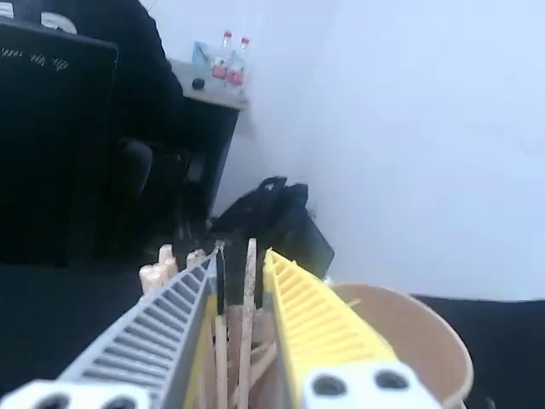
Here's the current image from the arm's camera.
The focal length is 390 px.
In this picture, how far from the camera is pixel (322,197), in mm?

1229mm

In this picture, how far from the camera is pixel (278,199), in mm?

1365mm

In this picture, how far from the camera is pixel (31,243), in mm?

767mm

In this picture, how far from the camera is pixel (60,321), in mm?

352mm

